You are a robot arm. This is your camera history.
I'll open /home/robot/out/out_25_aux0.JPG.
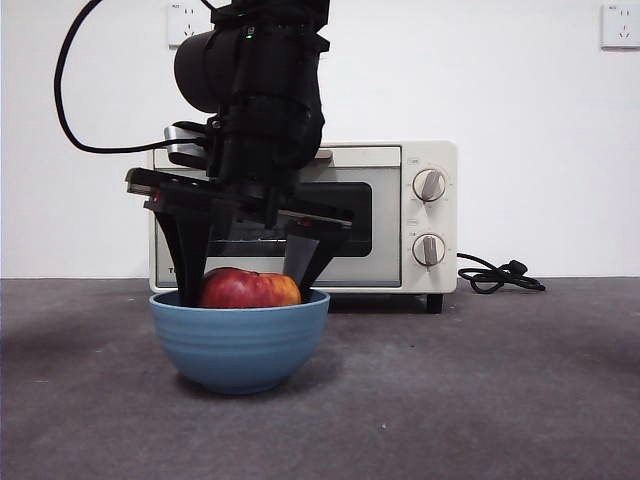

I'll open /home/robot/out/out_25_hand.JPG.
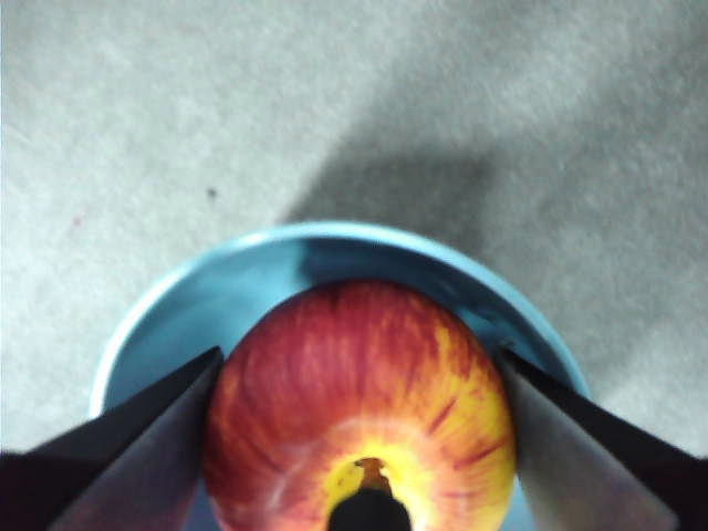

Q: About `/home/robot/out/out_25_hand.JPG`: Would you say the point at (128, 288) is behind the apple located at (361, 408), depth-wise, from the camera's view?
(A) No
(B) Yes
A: (B) Yes
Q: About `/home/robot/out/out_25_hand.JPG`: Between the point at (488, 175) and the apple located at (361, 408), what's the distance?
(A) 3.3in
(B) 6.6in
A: (A) 3.3in
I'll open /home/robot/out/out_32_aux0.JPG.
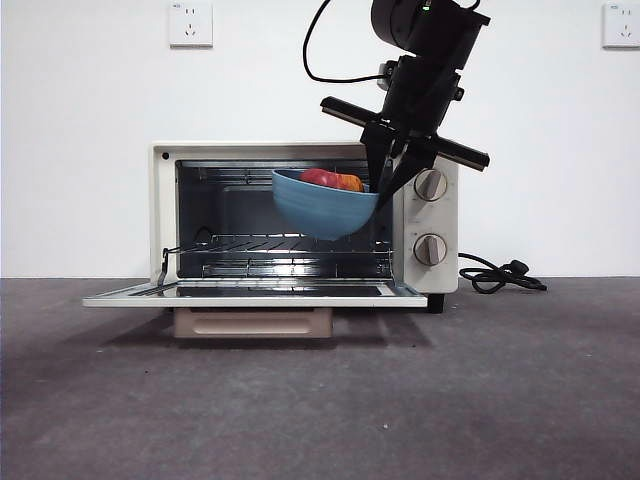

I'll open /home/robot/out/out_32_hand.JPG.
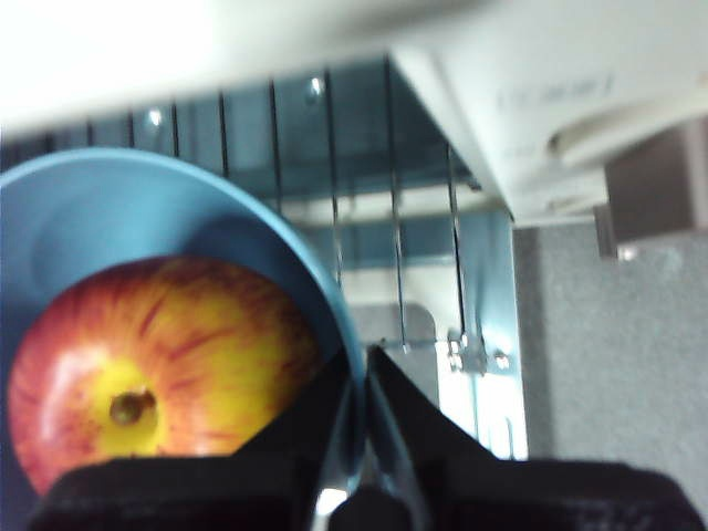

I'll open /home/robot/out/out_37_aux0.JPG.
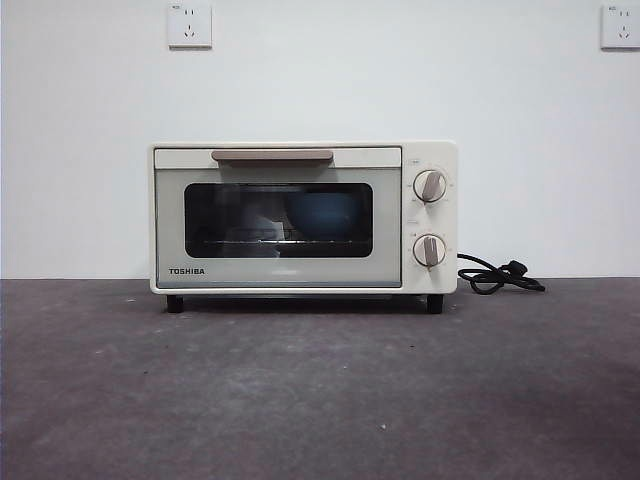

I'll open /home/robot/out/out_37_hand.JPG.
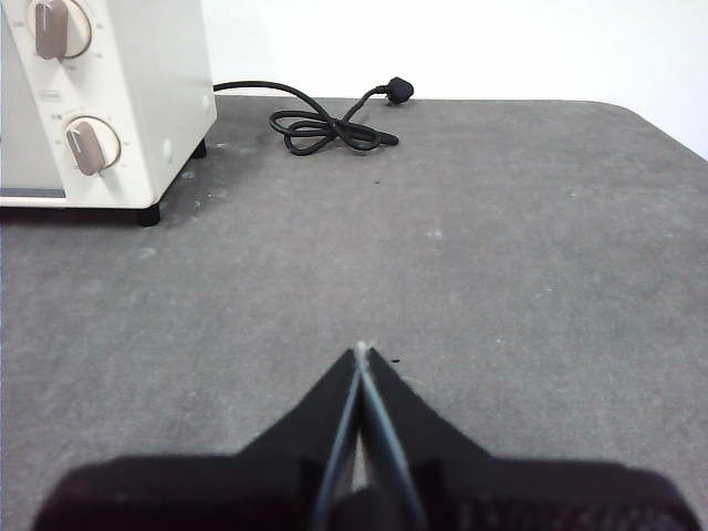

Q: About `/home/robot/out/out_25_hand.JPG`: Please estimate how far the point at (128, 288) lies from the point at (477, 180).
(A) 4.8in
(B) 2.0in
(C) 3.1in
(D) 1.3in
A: (A) 4.8in
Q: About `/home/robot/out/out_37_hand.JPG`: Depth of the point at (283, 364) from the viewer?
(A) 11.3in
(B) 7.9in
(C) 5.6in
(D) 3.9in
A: (A) 11.3in
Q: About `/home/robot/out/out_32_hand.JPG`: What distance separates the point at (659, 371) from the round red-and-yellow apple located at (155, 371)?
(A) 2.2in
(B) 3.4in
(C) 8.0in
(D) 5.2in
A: (C) 8.0in
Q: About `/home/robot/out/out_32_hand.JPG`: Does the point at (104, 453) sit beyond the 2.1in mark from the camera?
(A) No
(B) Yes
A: (B) Yes
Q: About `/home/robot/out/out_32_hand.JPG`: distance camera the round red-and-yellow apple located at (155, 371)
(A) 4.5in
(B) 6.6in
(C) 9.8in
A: (A) 4.5in
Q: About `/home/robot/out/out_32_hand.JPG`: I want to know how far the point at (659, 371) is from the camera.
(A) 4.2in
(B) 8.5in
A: (B) 8.5in
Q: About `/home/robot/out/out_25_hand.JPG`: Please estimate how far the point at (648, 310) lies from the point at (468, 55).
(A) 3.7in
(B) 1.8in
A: (A) 3.7in
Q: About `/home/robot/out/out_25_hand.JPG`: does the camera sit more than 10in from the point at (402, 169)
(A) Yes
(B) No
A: (B) No
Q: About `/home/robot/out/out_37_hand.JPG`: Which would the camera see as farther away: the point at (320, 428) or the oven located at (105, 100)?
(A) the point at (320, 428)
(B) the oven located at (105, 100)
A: (B) the oven located at (105, 100)
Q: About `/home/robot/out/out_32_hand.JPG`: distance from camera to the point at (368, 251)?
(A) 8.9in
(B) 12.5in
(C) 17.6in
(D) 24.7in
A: (A) 8.9in
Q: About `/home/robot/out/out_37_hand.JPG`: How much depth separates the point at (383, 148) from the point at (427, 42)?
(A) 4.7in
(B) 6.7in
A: (A) 4.7in
